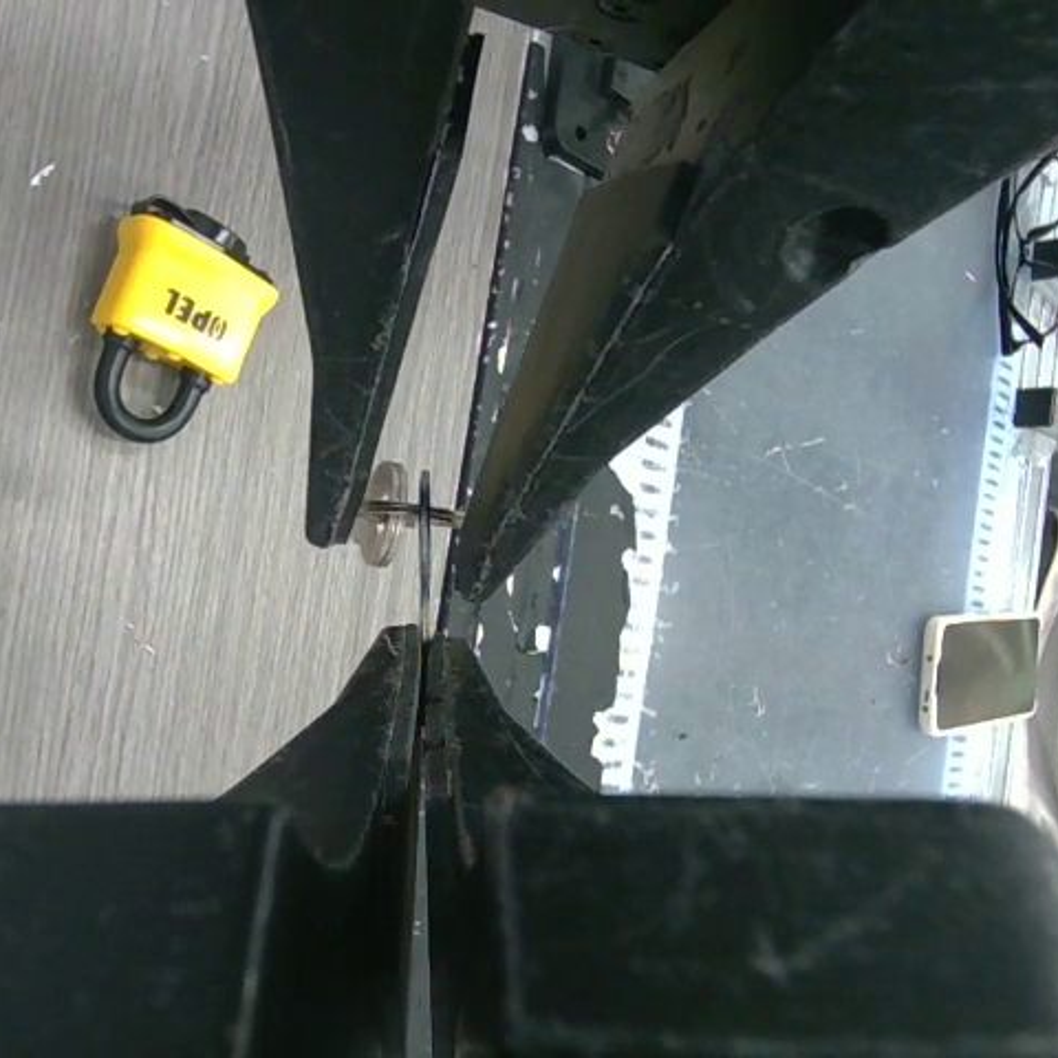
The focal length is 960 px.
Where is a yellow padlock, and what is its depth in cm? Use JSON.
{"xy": [184, 303], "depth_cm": 28.4}
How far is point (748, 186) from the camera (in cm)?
8.0
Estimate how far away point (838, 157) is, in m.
0.076
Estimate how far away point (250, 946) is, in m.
0.036
